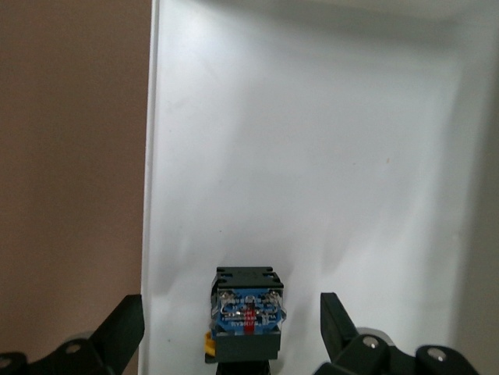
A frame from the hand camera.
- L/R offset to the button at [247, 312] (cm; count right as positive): 0.9
